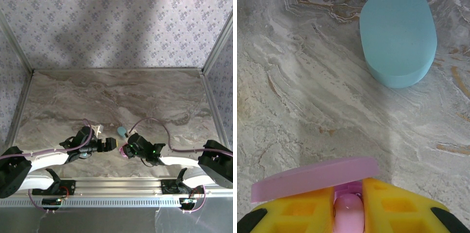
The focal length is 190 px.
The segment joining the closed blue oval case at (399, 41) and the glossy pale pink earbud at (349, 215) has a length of 9.0cm.
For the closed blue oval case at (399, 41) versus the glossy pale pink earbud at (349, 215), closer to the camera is the glossy pale pink earbud.
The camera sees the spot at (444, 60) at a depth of 12.1cm.
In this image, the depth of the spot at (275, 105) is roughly 14.3cm.
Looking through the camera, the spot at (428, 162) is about 11.0cm away.
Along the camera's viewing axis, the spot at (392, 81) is 10.9cm out.
